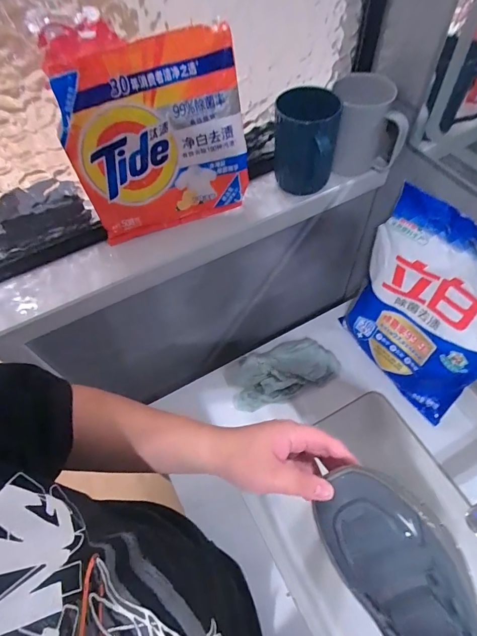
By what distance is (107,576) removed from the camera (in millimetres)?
268

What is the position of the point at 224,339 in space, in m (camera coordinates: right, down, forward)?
(-0.027, 0.042, 0.720)

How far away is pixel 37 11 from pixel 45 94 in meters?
0.07

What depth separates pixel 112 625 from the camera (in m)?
0.26

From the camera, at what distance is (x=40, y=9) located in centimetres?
27.9

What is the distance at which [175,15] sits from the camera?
0.36 metres

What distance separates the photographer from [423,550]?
0.999 ft

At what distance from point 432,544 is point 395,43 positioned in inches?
22.31

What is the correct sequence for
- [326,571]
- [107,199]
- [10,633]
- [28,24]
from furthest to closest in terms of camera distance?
[326,571], [107,199], [28,24], [10,633]

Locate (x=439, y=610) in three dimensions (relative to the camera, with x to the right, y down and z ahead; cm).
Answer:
(14.8, 21.5, 27.2)

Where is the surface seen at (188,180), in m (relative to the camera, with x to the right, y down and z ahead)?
(-0.062, -0.170, 0.456)

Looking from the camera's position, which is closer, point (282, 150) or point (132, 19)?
point (132, 19)

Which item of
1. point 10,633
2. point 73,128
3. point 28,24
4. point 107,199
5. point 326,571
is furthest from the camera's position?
point 326,571

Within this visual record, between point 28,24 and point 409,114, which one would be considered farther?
point 409,114

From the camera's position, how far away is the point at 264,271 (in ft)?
2.02

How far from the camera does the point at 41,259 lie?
0.47 meters

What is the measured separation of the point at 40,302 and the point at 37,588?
0.32m

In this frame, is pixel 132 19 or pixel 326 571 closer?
pixel 132 19

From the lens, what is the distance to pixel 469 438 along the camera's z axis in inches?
23.78

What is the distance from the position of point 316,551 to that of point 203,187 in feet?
2.04

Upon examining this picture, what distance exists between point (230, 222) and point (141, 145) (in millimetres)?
146

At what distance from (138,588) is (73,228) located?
38.8 cm

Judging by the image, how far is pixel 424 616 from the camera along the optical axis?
10.76 inches
